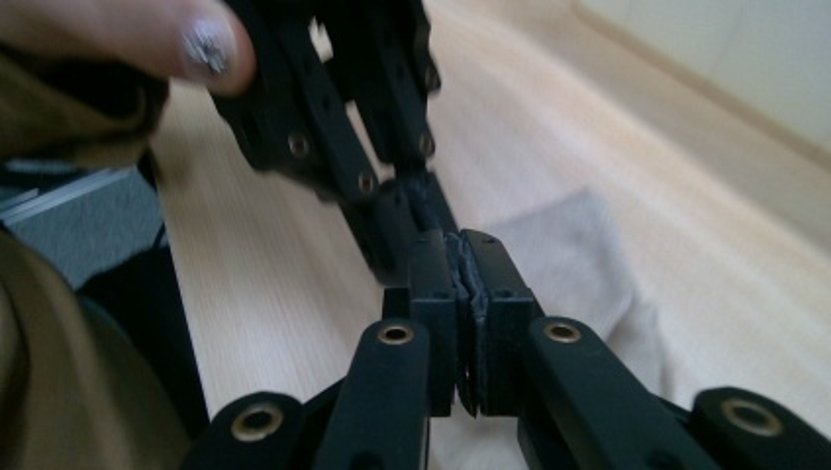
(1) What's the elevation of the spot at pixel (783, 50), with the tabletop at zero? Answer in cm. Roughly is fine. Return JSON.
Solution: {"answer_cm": 4}
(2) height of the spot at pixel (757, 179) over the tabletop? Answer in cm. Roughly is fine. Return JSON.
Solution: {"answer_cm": 0}
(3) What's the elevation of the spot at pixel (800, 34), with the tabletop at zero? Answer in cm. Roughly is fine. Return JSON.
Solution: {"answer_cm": 4}
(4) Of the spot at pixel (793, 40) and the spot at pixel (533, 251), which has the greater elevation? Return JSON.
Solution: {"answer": "spot at pixel (793, 40)"}
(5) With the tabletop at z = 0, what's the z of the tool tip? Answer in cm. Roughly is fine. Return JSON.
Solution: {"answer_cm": 6}
